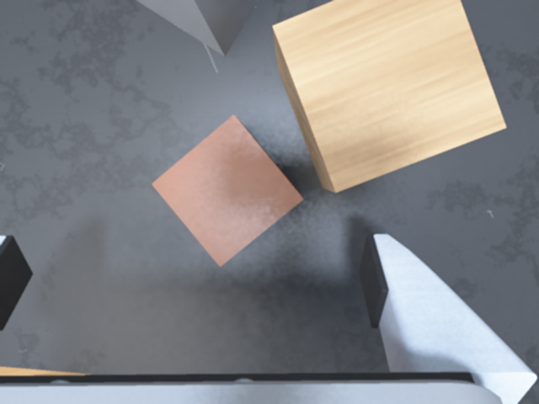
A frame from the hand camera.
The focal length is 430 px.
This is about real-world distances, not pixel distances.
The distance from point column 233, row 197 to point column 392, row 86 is 0.066 m.
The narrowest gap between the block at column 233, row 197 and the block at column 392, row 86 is 0.010 m.
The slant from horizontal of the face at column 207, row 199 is 0°.
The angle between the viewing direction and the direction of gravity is 4°.
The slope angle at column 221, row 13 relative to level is 90°.
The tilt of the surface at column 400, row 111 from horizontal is 0°.
